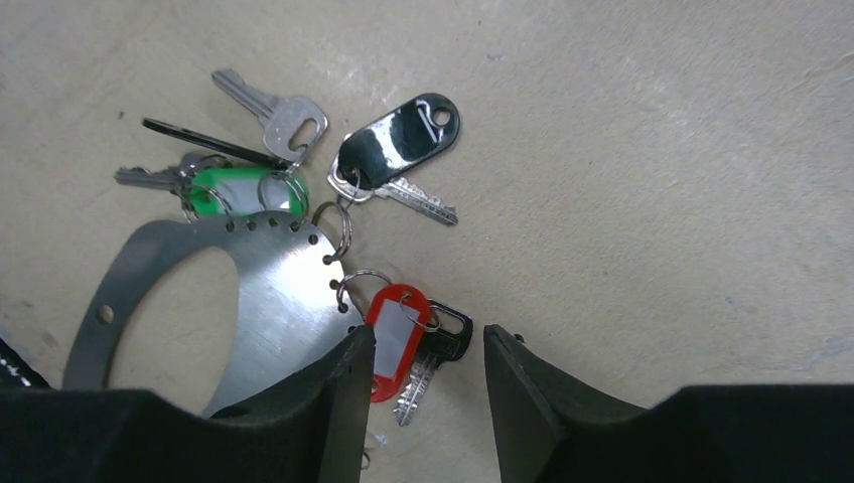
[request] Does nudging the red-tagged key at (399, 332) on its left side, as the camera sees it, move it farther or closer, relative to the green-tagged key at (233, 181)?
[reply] Farther
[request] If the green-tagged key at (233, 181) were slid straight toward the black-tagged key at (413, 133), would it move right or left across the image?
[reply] Right
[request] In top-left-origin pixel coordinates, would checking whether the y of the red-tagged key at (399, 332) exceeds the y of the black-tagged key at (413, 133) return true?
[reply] Yes
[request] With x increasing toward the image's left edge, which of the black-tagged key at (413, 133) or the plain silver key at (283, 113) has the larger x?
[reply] The plain silver key
